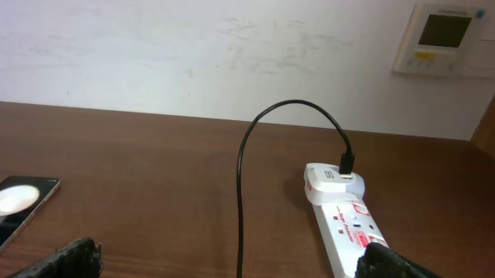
Is the phone still farther away than 9 cm along the line the tool tip is pointing?
Answer:
Yes.
Does the end effector need a leftward or rightward shift to align with the phone?
Answer:
Left.
